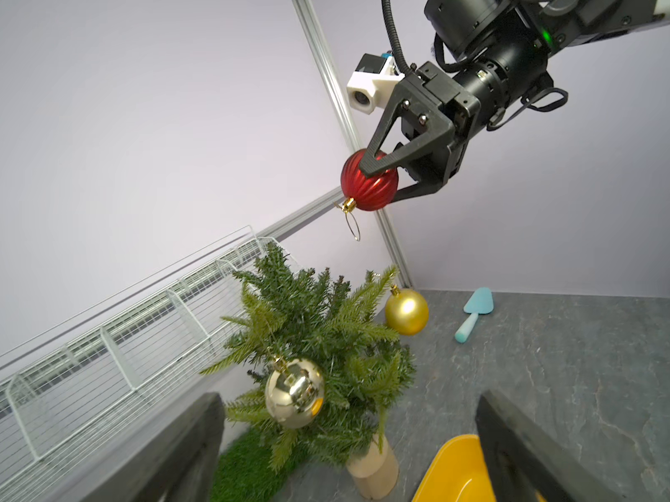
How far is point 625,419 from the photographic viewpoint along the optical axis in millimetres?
380

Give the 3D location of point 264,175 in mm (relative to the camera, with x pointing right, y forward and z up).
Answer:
(-180, 732, 184)

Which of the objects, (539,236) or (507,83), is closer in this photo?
(507,83)

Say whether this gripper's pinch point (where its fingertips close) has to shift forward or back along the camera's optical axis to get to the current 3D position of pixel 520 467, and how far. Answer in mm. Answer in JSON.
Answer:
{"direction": "back", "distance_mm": 24}

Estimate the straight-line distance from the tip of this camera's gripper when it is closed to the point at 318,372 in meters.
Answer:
0.19

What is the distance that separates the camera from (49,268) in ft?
1.59

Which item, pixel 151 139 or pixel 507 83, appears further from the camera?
pixel 151 139

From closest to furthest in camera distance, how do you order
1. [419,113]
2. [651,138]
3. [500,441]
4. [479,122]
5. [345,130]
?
1. [500,441]
2. [419,113]
3. [479,122]
4. [651,138]
5. [345,130]

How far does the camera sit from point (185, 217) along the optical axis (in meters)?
0.61

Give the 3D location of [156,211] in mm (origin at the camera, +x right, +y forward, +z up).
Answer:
(-359, 581, 75)

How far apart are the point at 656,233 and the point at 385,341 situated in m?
0.58

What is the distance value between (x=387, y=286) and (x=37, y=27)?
0.70 meters

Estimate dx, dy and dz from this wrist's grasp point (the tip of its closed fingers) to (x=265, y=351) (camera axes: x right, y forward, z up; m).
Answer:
(-0.085, 0.241, -0.061)

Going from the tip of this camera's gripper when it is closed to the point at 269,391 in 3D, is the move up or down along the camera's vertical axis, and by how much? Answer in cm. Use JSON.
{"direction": "down", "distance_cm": 7.3}

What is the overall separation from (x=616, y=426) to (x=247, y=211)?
0.75m

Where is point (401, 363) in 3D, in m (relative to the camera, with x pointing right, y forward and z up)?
(0.092, 0.386, -0.144)

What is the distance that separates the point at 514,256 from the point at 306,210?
561 millimetres

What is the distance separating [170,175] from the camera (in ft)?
1.96

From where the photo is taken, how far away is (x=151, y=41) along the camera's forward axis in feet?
1.93

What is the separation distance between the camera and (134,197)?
1.831ft

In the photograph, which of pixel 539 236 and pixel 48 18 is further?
pixel 539 236

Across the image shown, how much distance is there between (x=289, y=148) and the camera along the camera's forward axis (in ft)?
2.57

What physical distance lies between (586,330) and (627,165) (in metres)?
0.30

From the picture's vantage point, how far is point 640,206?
1.682 ft

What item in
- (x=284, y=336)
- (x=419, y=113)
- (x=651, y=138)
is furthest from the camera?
(x=651, y=138)

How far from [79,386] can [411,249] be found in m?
0.87

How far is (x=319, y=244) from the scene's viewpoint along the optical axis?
0.84 m
